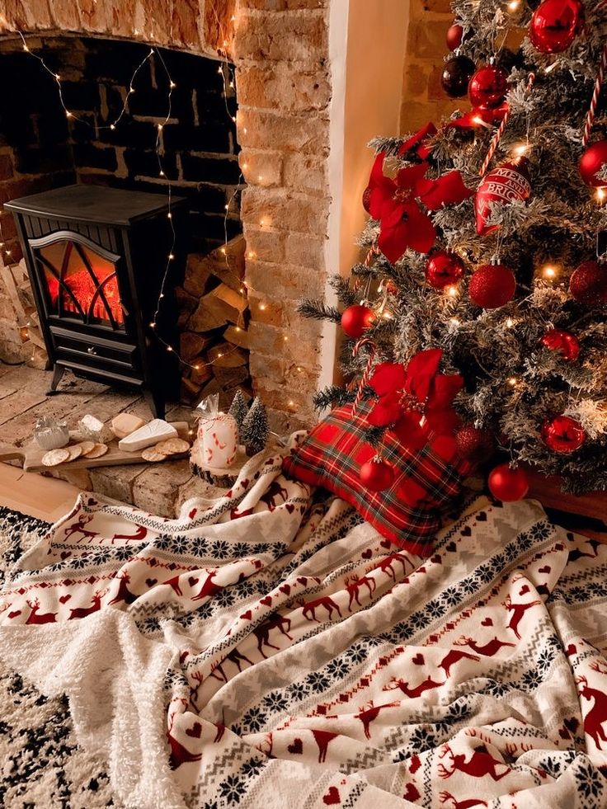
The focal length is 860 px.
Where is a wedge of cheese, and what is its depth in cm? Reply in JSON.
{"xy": [148, 435], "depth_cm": 216.5}
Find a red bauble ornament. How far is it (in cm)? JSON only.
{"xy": [501, 190], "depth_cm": 150.7}
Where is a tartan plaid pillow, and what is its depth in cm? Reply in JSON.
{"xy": [408, 487], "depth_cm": 186.6}
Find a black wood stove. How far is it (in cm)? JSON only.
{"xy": [105, 283], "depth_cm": 222.6}
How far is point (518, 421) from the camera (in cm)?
172.2
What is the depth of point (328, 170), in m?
1.934
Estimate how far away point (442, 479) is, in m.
1.870
